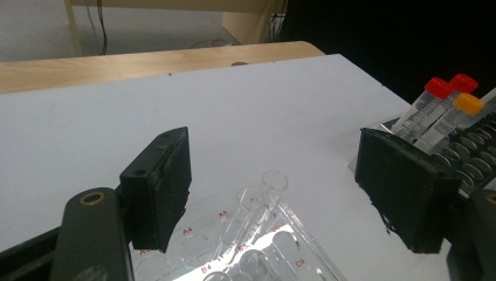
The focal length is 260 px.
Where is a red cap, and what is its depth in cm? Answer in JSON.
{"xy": [462, 81], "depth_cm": 24.8}
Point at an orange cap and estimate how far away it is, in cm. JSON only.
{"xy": [467, 102], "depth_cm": 23.4}
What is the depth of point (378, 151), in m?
0.089
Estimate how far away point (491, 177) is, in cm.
24.7
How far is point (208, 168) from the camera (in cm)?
27.2
